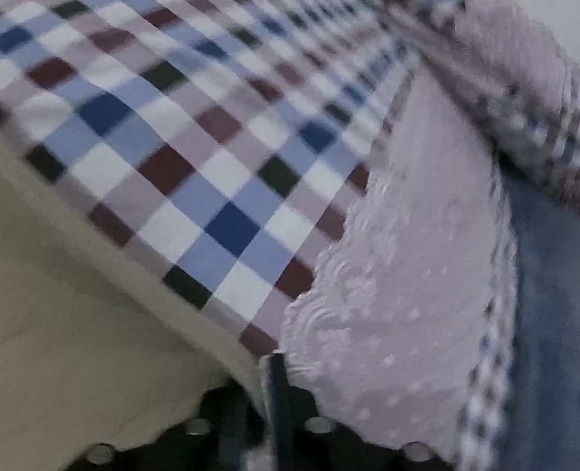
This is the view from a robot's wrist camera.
Length of the straight line joining the surface at (273,107) and the surface at (26,283)? (in meters) Roughly is fine. Return JSON.
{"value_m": 0.18}
Give the 3D distance separating the surface at (515,146) and the surface at (277,42). (in meters) Roughly is fine. Return JSON.
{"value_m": 0.49}
distance camera the surface at (26,283)
(in meters) Roughly is fine. Return JSON.
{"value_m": 0.10}
Estimate how far from the lens the surface at (486,298) is. (in meters) Roughly is fine. Return JSON.
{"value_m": 0.36}
How far does the surface at (273,107) lie from the point of view of this shot? (in meters) Roughly is fine. Return JSON.
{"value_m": 0.21}
Guess how far the surface at (346,177) is from the lens. (in meters) Roughly is fine. Return JSON.
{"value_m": 0.23}
Camera-to-surface at (515,146) range? (in meters) Roughly is fine. Return JSON.
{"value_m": 0.47}
Is the surface at (277,42) more in the foreground than the surface at (391,386)? Return JSON.
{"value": false}
